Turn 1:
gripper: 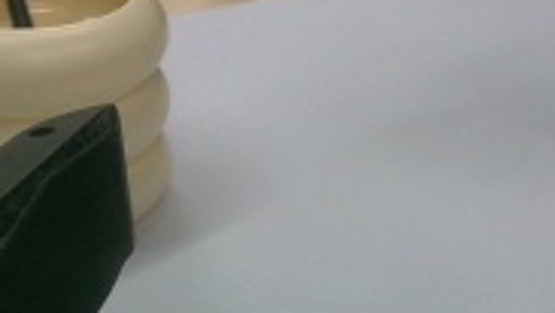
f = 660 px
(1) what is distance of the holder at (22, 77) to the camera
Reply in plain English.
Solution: From the viewpoint of this photo, the holder at (22, 77) is 23.9 cm away.
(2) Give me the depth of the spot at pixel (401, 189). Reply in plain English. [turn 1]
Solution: The spot at pixel (401, 189) appears at a camera distance of 33.5 cm.
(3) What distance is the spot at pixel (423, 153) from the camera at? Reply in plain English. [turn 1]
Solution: From where the picture was taken, the spot at pixel (423, 153) is about 36.4 cm away.
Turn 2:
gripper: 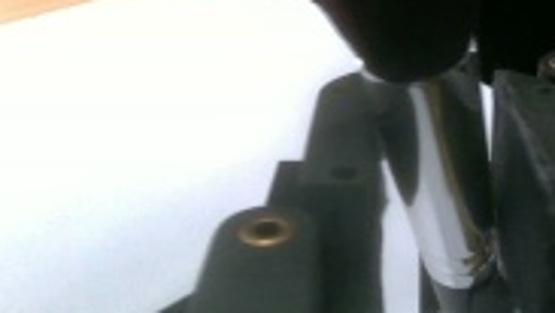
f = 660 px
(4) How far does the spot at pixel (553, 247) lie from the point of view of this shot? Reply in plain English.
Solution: Relative to the camera, the spot at pixel (553, 247) sits at a depth of 7.1 cm.
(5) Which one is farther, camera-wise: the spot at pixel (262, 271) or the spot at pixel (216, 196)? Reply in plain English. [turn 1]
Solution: When the spot at pixel (262, 271) and the spot at pixel (216, 196) are compared by camera distance, the farther is the spot at pixel (216, 196).
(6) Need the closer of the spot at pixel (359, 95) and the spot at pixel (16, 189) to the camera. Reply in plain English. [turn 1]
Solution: Of the spot at pixel (359, 95) and the spot at pixel (16, 189), the shallower in depth is the spot at pixel (16, 189).
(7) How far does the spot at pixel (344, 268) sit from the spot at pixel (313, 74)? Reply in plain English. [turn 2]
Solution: The spot at pixel (313, 74) and the spot at pixel (344, 268) sit about 39.3 cm from each other.
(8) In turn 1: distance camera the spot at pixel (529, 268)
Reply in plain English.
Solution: The distance from the camera to the spot at pixel (529, 268) is 28.8 cm.
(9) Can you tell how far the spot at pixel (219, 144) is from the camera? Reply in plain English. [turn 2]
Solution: The spot at pixel (219, 144) is at a depth of 38.4 cm.
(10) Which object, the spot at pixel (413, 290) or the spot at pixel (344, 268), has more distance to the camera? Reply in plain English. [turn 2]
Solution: Of the spot at pixel (413, 290) and the spot at pixel (344, 268), the one with the larger depth is the spot at pixel (413, 290).
